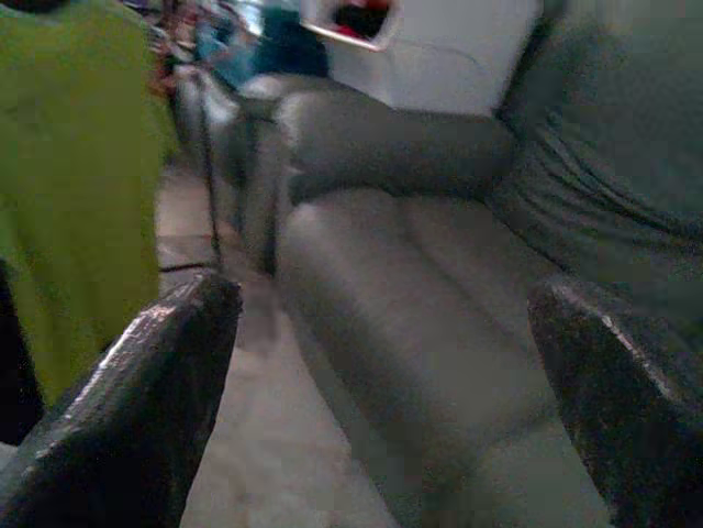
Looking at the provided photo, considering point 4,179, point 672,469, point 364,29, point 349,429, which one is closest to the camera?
point 672,469

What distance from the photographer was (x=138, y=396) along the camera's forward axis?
2.37 inches

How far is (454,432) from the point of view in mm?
532

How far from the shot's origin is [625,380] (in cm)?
6.8

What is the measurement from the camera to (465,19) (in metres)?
0.86

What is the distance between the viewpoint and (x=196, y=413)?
0.250 feet

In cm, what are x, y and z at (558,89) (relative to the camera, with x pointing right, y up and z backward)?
(44.3, 37.1, -94.8)

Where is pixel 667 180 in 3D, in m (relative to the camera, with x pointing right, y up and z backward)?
(0.562, 0.147, -0.788)

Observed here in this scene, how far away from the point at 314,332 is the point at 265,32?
0.72 meters

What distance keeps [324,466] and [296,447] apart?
69mm

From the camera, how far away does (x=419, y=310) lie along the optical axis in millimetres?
650

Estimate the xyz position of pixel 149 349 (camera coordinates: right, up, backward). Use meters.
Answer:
(-0.030, -0.013, -0.066)

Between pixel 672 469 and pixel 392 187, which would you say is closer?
pixel 672 469

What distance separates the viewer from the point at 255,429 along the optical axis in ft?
2.95

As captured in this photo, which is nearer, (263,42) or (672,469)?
(672,469)

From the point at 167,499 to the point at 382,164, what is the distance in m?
0.85

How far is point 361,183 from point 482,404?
0.49m

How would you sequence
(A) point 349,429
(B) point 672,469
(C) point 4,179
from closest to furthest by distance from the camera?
1. (B) point 672,469
2. (C) point 4,179
3. (A) point 349,429

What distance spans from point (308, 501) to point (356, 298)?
40.8 centimetres

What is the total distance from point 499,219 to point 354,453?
0.58m

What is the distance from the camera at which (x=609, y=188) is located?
0.84m

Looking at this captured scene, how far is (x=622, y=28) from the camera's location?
0.84m

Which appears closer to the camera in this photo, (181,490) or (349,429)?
(181,490)
